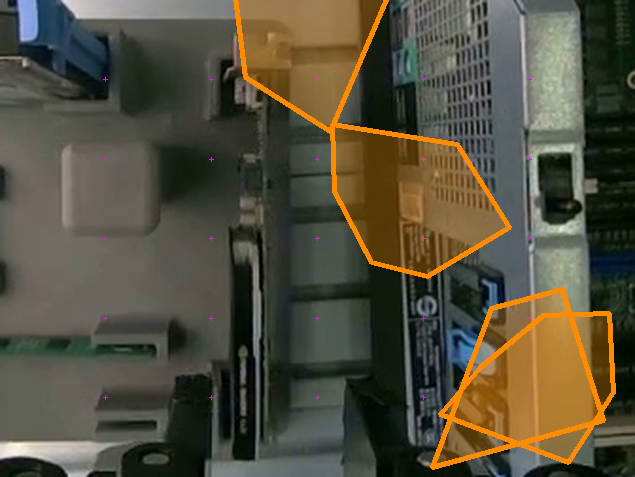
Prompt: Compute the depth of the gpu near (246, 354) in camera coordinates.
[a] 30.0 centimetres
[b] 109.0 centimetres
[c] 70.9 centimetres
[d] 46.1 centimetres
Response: [a] 30.0 centimetres

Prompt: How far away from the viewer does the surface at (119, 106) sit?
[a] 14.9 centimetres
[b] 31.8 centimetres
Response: [b] 31.8 centimetres

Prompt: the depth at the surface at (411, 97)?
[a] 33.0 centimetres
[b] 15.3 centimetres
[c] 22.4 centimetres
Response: [a] 33.0 centimetres

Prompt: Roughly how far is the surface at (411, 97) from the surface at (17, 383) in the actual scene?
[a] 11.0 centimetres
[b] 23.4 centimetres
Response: [b] 23.4 centimetres

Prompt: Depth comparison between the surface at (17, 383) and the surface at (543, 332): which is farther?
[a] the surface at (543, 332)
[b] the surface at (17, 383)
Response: [b] the surface at (17, 383)

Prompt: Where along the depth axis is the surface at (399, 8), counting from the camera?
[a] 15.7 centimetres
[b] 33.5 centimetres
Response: [b] 33.5 centimetres

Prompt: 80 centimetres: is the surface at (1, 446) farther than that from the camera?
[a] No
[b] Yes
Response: [a] No

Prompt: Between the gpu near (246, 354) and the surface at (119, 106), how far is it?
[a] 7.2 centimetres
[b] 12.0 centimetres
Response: [b] 12.0 centimetres

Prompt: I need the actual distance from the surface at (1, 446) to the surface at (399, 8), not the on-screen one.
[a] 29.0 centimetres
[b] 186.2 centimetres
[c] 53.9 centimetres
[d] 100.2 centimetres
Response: [a] 29.0 centimetres

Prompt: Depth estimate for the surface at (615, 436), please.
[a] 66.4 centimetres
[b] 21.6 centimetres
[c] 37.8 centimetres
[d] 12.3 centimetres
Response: [c] 37.8 centimetres

